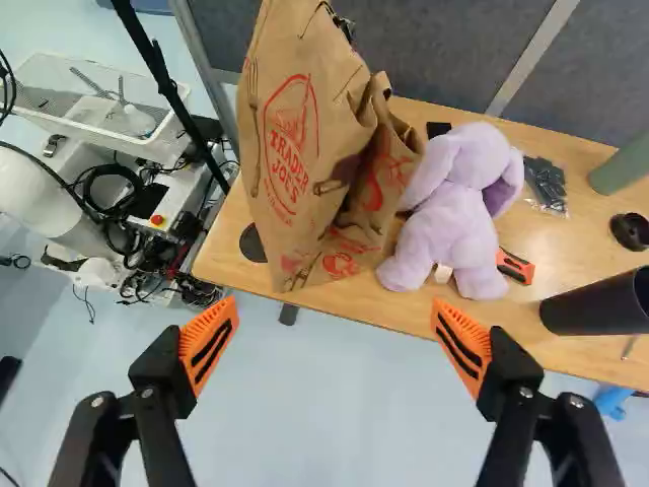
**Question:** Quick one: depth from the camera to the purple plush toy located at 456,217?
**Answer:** The camera is 371 mm from the purple plush toy located at 456,217.

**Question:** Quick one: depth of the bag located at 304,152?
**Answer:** The camera is 323 mm from the bag located at 304,152.

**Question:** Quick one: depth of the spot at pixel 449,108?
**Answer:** The camera is 643 mm from the spot at pixel 449,108.

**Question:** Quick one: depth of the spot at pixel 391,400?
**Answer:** The camera is 956 mm from the spot at pixel 391,400.

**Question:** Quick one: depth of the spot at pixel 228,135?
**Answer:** The camera is 956 mm from the spot at pixel 228,135.

